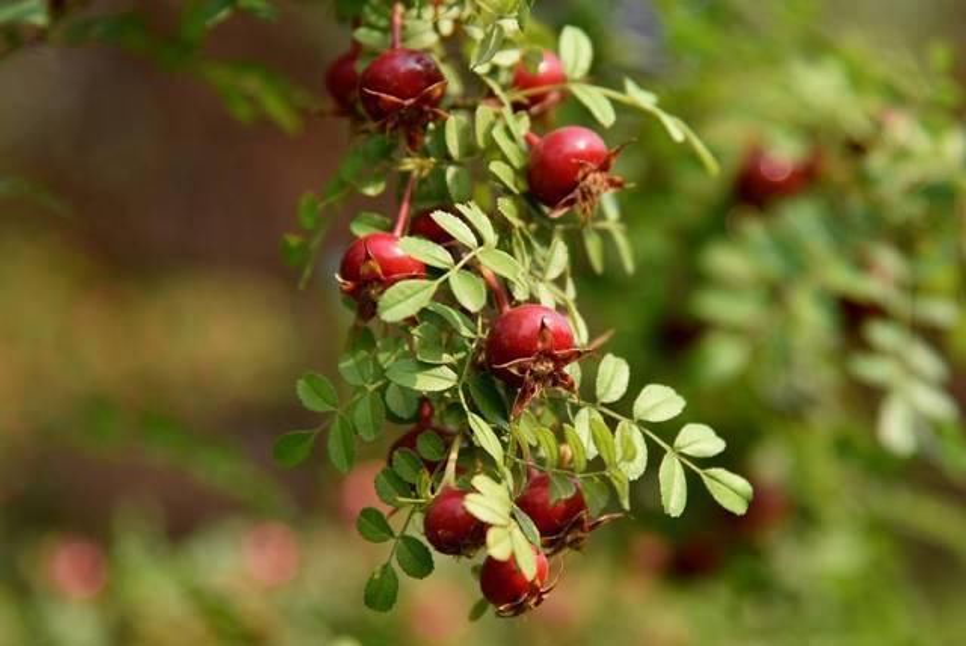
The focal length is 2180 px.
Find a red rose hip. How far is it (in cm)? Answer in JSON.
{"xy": [571, 169], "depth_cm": 33.9}
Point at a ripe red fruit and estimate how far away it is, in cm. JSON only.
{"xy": [532, 350], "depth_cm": 31.0}
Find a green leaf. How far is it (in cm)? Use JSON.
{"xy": [421, 376], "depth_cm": 31.6}
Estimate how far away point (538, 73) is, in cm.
36.1
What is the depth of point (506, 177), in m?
0.339
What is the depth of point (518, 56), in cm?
35.4
